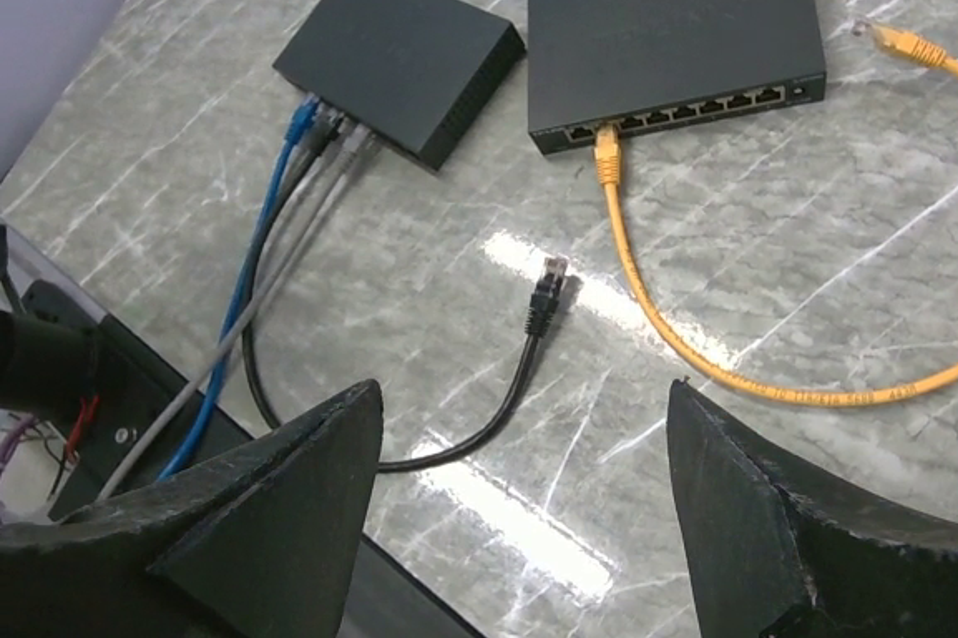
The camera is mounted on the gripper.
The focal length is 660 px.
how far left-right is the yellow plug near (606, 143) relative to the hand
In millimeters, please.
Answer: 38 to the right
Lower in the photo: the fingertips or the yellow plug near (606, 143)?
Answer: the fingertips
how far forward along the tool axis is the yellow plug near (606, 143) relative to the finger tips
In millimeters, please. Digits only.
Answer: 224
